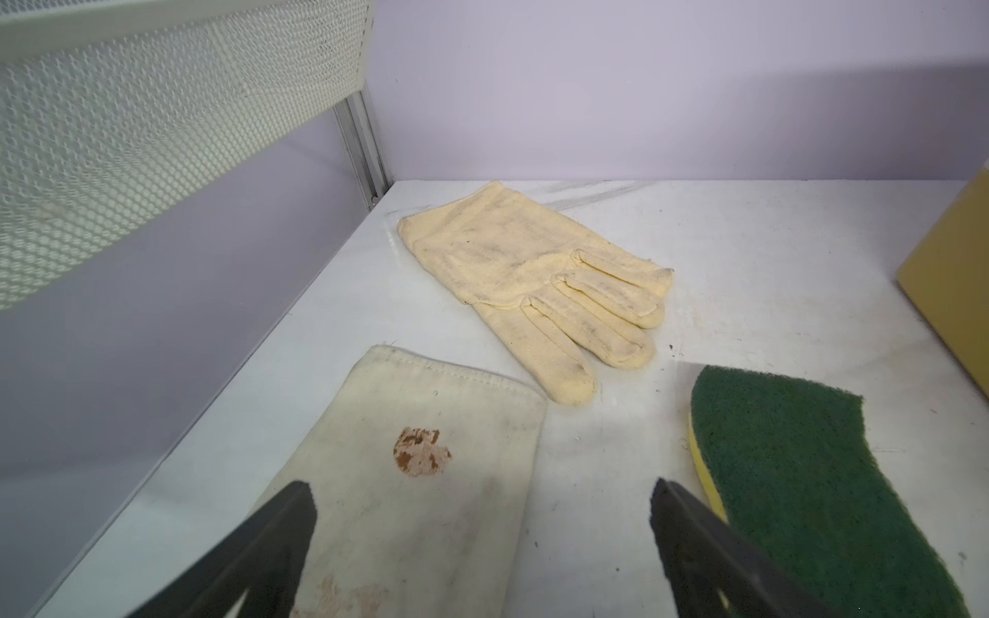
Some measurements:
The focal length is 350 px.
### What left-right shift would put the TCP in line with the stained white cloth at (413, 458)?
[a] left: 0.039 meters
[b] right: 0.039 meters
[a]

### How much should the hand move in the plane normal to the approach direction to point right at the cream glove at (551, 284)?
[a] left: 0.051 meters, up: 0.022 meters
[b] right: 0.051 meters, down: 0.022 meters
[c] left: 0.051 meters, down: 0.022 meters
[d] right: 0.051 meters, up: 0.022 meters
[b]

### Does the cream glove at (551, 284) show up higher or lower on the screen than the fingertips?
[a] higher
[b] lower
[a]

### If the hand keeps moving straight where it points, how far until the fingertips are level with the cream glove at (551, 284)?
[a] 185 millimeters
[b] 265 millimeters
[a]

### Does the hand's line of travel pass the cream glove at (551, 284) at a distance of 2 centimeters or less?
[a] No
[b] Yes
[a]

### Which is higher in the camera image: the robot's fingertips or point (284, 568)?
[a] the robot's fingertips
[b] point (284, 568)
[a]

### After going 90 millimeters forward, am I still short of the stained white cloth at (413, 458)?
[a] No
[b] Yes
[a]

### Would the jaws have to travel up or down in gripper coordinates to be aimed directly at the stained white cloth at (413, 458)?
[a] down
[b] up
[a]

